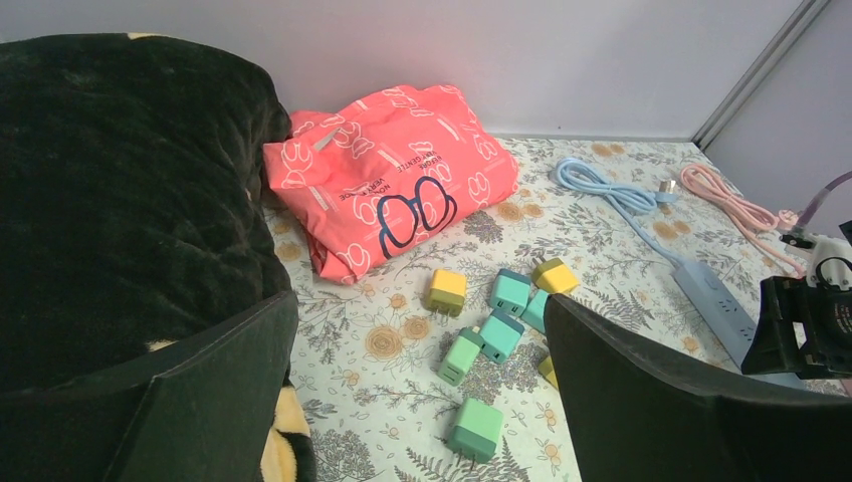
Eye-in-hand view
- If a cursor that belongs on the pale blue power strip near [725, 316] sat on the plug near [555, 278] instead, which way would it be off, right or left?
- left
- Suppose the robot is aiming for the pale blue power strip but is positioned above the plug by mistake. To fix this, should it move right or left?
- right
